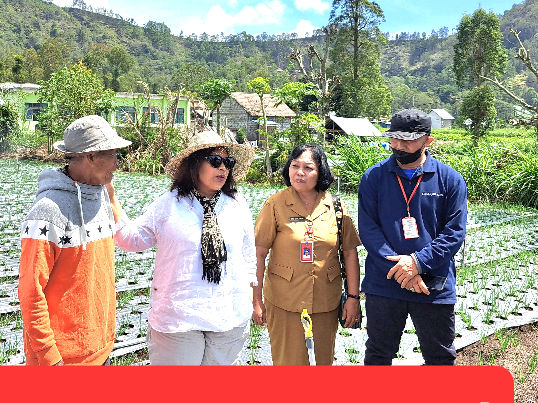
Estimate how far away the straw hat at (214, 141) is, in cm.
250.0
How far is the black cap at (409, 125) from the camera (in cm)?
271.0
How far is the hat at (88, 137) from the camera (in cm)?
232.0
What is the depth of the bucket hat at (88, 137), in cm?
232.0
